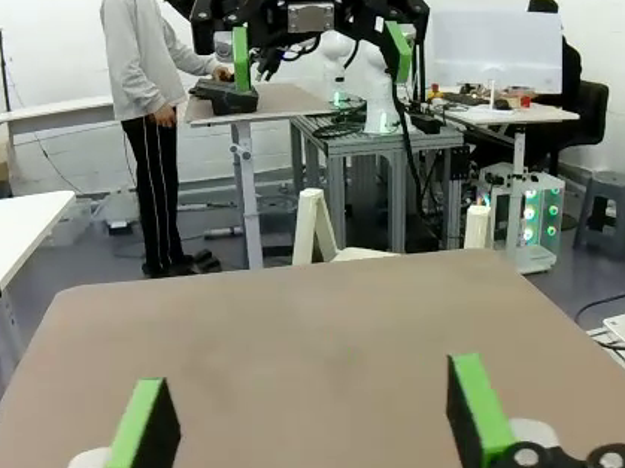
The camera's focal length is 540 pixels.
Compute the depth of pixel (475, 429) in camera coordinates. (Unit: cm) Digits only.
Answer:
11.6
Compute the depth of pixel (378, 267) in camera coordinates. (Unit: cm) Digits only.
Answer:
70.3
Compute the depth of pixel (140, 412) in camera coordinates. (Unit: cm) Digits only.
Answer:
13.0
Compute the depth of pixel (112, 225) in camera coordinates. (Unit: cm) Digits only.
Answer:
343.0
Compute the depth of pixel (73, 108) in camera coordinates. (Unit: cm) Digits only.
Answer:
311.4
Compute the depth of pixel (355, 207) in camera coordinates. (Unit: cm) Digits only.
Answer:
296.7
